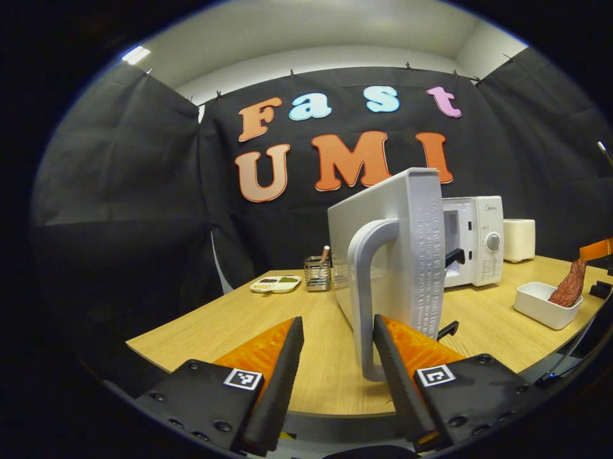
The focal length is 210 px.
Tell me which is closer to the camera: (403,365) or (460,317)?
(403,365)

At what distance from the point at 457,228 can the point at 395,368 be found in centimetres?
43.4

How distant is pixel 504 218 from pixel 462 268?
59.8 centimetres

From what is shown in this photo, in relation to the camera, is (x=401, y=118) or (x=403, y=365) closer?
(x=403, y=365)

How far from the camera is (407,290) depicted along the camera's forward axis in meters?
0.117

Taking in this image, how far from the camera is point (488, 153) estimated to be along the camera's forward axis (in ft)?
2.119

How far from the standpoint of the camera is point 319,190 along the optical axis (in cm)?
93.2

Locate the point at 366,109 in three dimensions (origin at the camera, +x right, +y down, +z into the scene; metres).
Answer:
(0.287, -0.709, 0.857)

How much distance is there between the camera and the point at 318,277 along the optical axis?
1.998 feet

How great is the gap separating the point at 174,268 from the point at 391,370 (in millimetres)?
968

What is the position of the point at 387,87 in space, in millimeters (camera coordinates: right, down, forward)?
(420, -923, 816)

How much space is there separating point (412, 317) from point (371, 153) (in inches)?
35.96

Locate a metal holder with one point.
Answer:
(317, 275)

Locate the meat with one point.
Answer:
[569,284]

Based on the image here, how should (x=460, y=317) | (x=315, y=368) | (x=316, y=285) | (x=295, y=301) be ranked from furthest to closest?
(x=316, y=285) > (x=295, y=301) > (x=460, y=317) > (x=315, y=368)

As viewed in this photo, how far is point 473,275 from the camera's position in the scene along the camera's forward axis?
0.352 metres

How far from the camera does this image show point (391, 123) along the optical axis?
0.827m

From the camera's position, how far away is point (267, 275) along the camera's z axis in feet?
2.913

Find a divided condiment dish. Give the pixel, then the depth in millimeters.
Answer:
[275, 284], 657 millimeters

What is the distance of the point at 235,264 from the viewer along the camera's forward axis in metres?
1.114

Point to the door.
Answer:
(392, 255)
